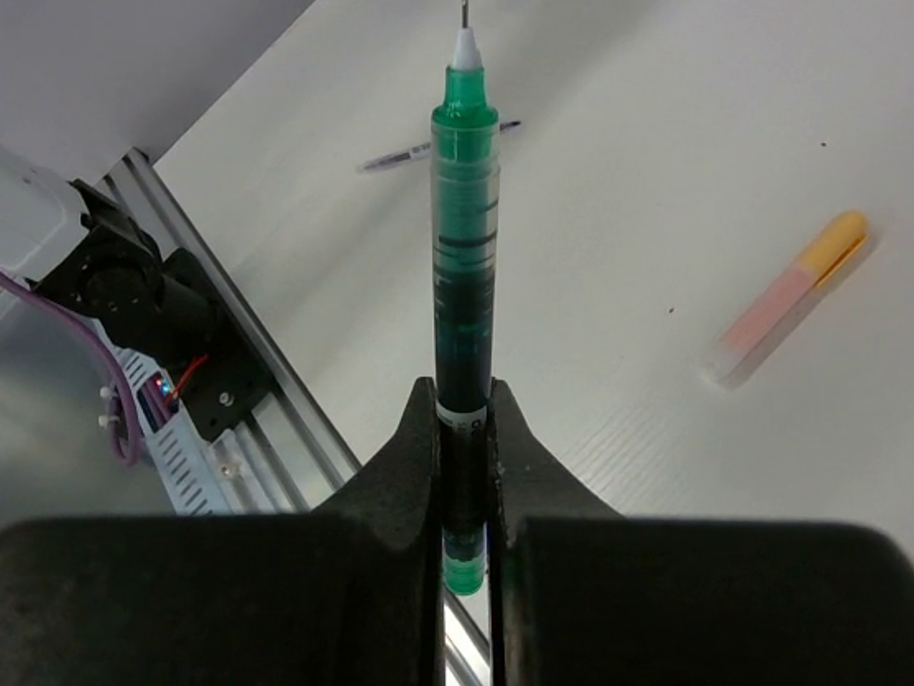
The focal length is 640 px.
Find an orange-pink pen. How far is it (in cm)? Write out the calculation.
Pixel: (842, 237)
Edges: (706, 374), (864, 216)
Apparent size = sqrt((864 - 706)^2 + (374 - 216)^2) = 223 px
Physical size: about 11.9 cm
Distance = focal length * physical size / apparent size = 640 * 11.9 / 223 = 34.2 cm
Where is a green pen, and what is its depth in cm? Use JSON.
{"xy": [466, 124], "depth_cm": 8.3}
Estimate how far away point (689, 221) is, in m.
0.401
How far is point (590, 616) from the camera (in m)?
0.032
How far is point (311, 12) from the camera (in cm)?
68.8
